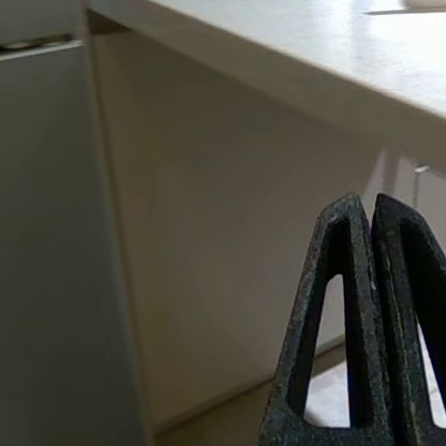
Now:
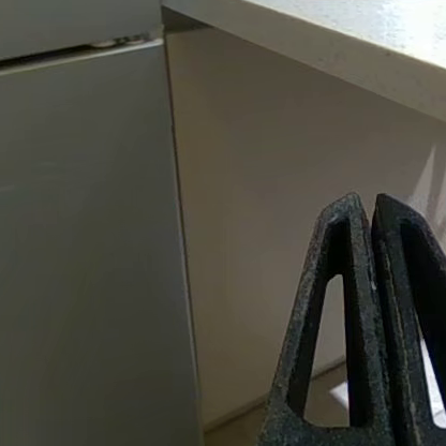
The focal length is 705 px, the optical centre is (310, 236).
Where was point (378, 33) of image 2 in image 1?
[280, 34]
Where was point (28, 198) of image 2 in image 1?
out of view
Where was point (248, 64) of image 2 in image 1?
[181, 65]
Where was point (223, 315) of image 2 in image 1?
[169, 316]
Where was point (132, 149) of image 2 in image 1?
[55, 150]
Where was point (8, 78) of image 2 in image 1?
out of view
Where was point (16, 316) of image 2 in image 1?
out of view
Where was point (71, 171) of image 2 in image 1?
out of view
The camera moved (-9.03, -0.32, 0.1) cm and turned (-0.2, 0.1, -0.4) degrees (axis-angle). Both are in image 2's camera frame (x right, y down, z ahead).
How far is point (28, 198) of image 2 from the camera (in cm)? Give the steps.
Match in image 1: out of view, so can't triangulate
Estimated depth ≈ 75.7 cm
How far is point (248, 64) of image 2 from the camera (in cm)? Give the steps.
Match in image 1: (181, 65)
Lens distortion: small
With the camera's turn undone = (181, 65) rotated by (0.2, -0.1, 0.4) degrees = (181, 61)
Disparity in x = 181 - 248 = -67 px
Pixels from centre = 181 - 310 = -129 px
Depth = (focal length · move right - pixels from centre · move ahead) / disparity = (705 · (-9.03) - (-129) · 0.1) / (-67) = (-6366.15 - (-12.9)) / (-67) = -6353.25 / (-67) = 94.8 cm
